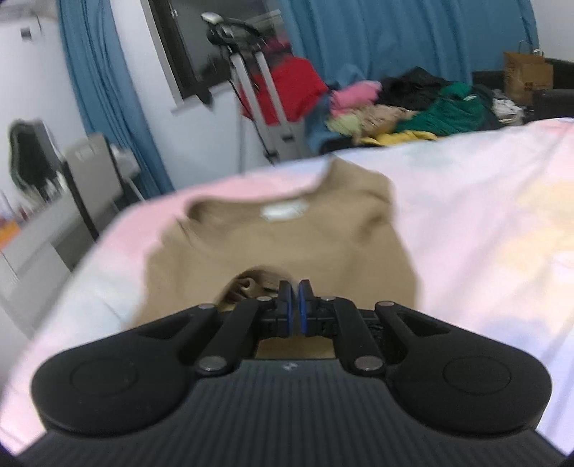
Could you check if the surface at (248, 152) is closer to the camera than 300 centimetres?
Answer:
Yes
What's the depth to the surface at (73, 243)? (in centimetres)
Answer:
Roughly 101.0 centimetres
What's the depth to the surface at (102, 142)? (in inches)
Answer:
Roughly 42.3 inches
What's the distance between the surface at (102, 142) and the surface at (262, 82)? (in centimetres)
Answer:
Roughly 87.9 centimetres
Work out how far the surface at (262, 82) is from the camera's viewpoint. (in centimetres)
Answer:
Roughly 101.1 centimetres
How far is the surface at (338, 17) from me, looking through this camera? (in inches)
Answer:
Roughly 40.8 inches
